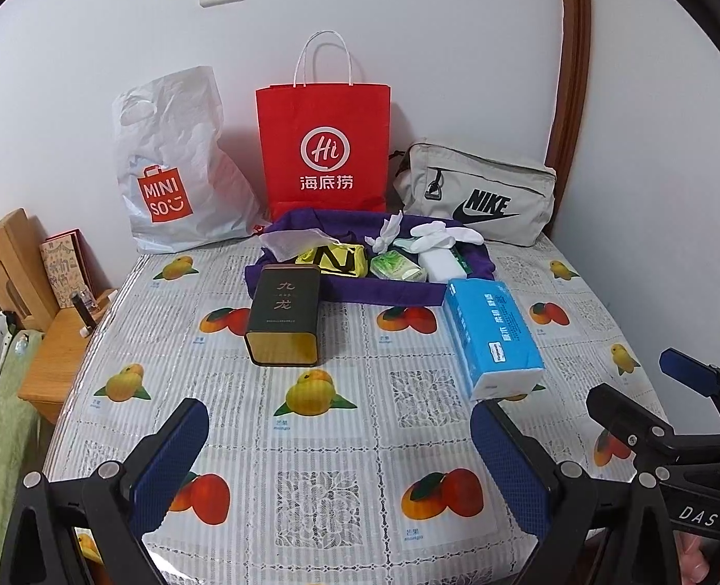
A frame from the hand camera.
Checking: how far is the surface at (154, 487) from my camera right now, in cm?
6.0cm from the camera.

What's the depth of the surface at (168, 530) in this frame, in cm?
19.5cm, roughly.

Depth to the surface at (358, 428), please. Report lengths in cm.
30.6cm from the camera.

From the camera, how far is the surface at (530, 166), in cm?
Looks like 55.7cm.

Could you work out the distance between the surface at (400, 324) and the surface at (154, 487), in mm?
They're about 382mm apart.

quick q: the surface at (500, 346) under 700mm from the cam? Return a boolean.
True

